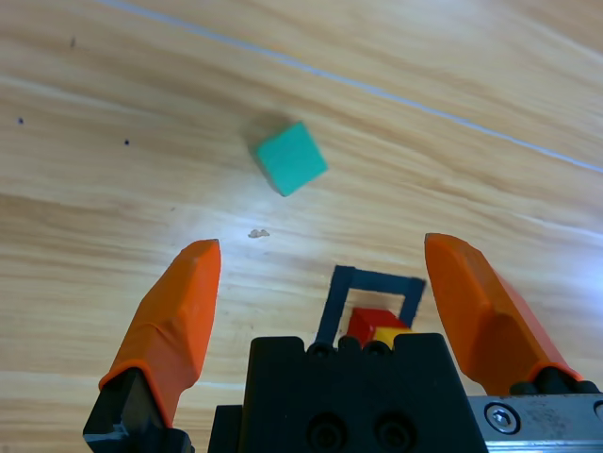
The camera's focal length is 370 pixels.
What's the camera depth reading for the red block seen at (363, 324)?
33.5 cm.
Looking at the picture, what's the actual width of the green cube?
4.0 cm.
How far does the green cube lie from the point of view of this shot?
26.4 cm.
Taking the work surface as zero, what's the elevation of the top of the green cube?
4.1 cm.
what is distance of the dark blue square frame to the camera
34.6 cm.
